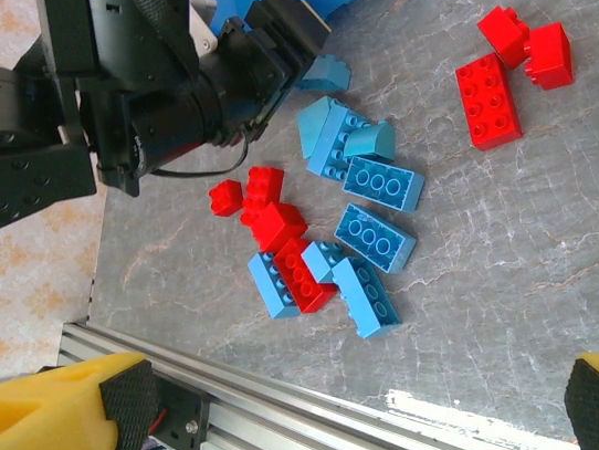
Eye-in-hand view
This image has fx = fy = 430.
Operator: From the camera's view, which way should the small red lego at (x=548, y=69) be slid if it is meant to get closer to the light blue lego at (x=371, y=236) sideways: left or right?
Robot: Left
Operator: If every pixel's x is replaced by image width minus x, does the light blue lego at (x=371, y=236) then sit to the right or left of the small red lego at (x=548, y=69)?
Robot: Right
